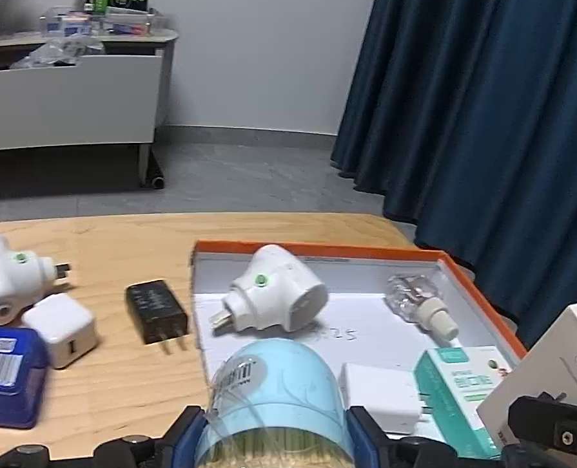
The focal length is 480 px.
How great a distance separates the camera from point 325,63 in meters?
1.657

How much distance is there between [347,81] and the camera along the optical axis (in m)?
1.734

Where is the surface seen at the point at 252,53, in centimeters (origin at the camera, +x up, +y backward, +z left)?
(62.0, -156.1, 11.8)

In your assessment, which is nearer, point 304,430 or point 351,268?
point 304,430

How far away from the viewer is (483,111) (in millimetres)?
1135

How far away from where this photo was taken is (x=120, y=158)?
145.2 centimetres

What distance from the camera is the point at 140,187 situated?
131.6 centimetres

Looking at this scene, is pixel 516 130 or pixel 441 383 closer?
pixel 441 383

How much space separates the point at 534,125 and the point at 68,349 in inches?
43.79

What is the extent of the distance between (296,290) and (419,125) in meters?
1.137

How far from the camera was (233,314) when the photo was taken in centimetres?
32.3

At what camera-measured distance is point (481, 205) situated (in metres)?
1.219

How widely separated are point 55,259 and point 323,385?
12.56 inches

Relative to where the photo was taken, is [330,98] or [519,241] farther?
[330,98]

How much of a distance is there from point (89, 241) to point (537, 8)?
3.625ft

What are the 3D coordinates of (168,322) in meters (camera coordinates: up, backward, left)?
(-0.059, -0.314, 0.081)

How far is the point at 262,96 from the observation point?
5.455ft

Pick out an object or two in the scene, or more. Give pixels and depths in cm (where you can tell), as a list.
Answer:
- white USB charger (61, 329): 27.0 cm
- light blue cap (289, 386): 12.3 cm
- black charger (158, 313): 31.3 cm
- small clear bottle (418, 303)
